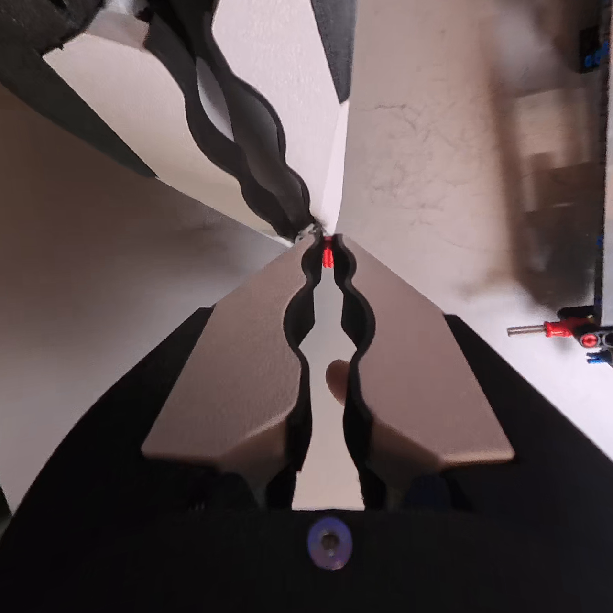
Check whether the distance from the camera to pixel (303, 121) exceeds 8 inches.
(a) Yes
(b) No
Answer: b
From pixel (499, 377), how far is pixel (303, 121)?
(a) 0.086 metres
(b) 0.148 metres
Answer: a
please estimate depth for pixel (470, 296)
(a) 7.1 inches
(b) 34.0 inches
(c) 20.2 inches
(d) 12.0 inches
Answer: a
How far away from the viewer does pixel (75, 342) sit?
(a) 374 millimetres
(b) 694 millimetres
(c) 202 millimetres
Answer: c
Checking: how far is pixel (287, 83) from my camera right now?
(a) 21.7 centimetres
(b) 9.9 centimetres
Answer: b
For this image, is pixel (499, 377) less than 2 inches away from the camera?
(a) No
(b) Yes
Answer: a
